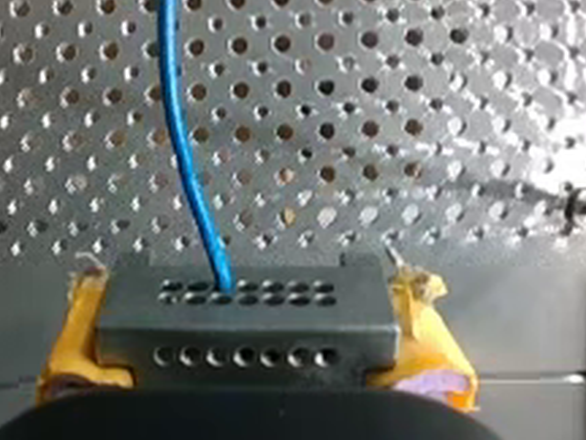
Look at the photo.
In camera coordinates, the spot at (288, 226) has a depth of 39 cm.
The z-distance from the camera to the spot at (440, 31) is 38 cm.
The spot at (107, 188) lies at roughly 39 cm from the camera.
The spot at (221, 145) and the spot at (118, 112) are 5 cm apart.
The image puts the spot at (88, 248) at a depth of 39 cm.
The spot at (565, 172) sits 39 cm from the camera.
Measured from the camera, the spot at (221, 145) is 38 cm away.
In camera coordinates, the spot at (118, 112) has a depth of 38 cm.
